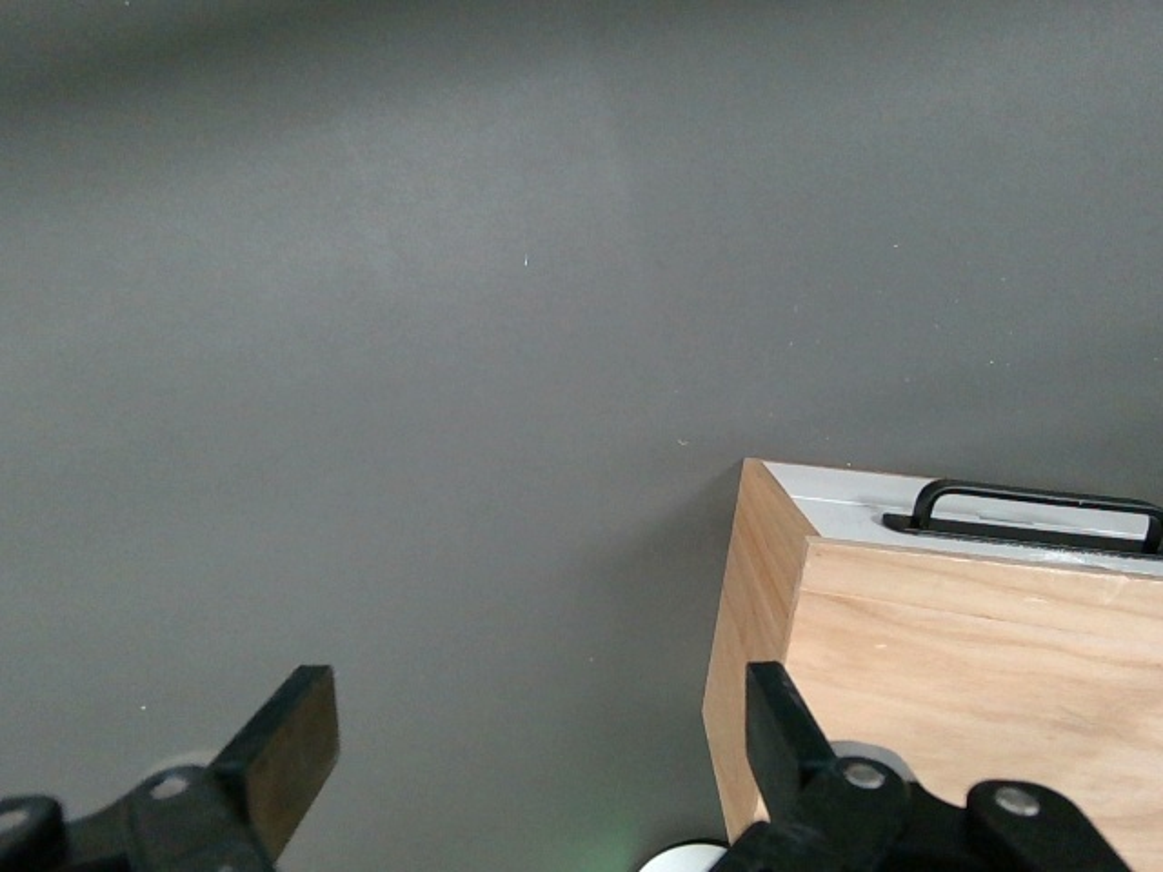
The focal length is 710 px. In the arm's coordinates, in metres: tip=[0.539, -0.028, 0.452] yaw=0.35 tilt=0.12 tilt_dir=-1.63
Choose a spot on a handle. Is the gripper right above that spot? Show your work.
Handle: pixel (938, 489)
Spot straight below the gripper: (599, 413)
Gap right in the picture ≈ 0.222 m
Gap up in the picture ≈ -0.027 m
Picture right, in the arm's axes = (cos(yaw), sin(yaw)) = (cos(0.35), sin(0.35)) = (0.939, 0.343)
Picture up, in the arm's axes = (-sin(yaw), cos(yaw)) = (-0.343, 0.939)
Move = gap right × picture right + gap up × picture up = 0.222 × (0.939, 0.343) + (-0.027) × (-0.343, 0.939) = (0.218, 0.051) m
Target = tip + move = (0.539, -0.028) + (0.218, 0.051) = (0.757, 0.023) m
Distance to move = √(0.218² + 0.051²) = 0.224 m
Lined up (within 0.02 m)? 0.224 ≥ 0.02, so no
